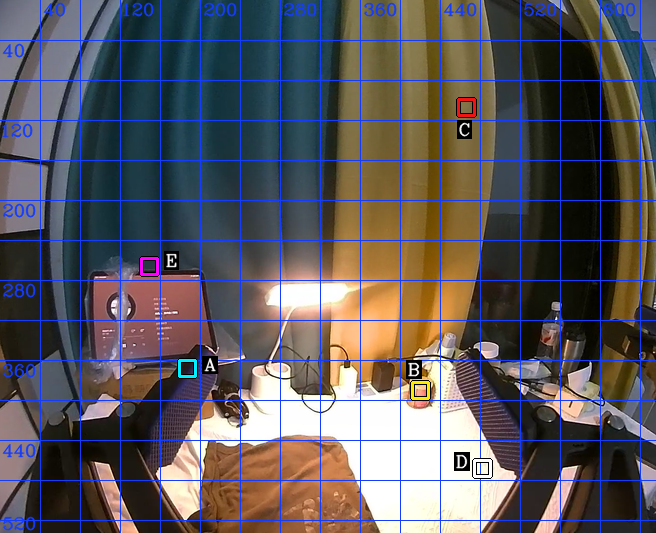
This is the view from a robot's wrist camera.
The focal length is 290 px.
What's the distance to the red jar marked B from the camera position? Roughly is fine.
581 millimetres.
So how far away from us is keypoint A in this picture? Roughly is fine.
89 millimetres.
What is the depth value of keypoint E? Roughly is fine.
550 millimetres.
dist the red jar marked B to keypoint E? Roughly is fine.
659 millimetres.
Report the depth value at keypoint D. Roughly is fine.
367 millimetres.
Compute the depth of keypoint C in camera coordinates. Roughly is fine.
492 millimetres.
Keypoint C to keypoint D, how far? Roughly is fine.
710 millimetres.
